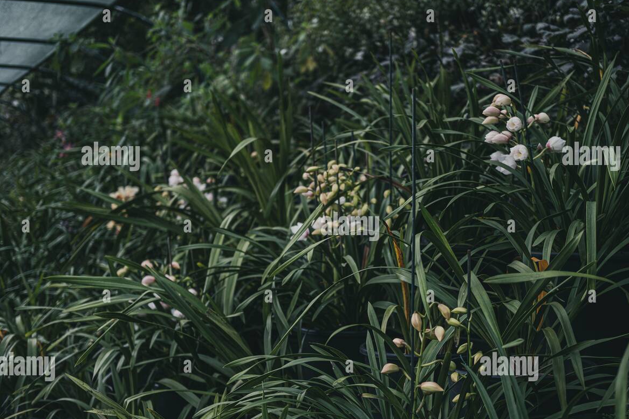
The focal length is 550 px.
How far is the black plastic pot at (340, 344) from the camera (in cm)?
159.7
